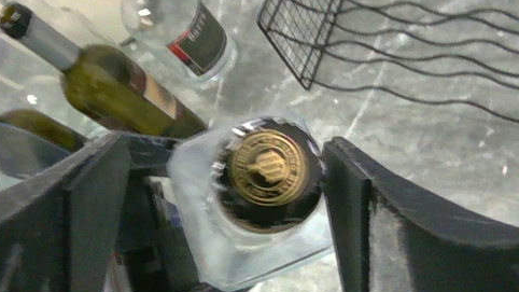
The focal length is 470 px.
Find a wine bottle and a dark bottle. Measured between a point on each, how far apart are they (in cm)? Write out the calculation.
Wine bottle: at (112, 91), depth: about 45.4 cm
Dark bottle: at (267, 167), depth: about 14.8 cm
Offset in the image plane: about 13.7 cm
Depth offset = 45.4 - 14.8 = 30.6 cm
Total distance = sqrt(offset in the image plane^2 + depth offset^2) = sqrt(13.7^2 + 30.6^2) = 33.5 cm
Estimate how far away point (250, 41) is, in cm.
64.9
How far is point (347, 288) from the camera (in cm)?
11.7
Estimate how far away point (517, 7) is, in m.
0.51
